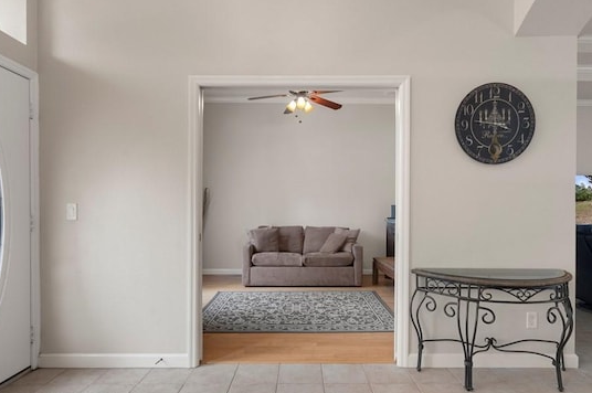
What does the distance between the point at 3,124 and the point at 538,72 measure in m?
3.80

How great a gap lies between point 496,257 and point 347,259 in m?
2.99

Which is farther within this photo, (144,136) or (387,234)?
(387,234)

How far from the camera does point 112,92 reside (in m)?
2.91

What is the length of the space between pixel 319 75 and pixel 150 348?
2.41 m

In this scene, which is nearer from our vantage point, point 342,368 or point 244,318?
point 342,368

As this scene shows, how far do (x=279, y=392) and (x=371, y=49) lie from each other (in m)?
2.52

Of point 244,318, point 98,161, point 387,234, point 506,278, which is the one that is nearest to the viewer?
point 506,278

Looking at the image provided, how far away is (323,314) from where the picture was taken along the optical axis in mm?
4256

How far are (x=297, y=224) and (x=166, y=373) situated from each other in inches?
165

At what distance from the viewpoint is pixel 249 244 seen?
19.3 ft

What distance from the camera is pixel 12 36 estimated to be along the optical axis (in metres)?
2.77

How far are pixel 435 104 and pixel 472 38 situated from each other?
564 mm

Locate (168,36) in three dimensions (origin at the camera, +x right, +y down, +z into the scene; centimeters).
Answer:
(-95, -119, 292)

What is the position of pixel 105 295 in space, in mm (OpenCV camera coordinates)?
(-1423, 741, 2847)

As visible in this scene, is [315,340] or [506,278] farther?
[315,340]

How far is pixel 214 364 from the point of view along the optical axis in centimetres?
286

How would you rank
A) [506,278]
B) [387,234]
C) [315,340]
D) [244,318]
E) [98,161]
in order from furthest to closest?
[387,234]
[244,318]
[315,340]
[98,161]
[506,278]

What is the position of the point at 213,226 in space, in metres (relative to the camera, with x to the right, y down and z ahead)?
(-1.45, 0.54, 6.74)

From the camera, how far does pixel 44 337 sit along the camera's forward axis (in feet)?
9.31

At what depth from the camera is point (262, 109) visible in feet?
22.2

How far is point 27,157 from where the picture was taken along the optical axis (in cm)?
279

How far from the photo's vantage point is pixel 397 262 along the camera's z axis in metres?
2.91
